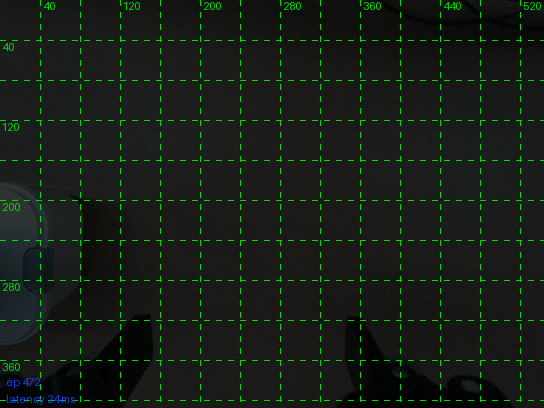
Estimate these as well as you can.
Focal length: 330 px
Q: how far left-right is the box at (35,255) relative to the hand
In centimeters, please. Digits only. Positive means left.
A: 32.1
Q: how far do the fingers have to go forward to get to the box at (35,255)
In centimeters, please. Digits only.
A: 29.3
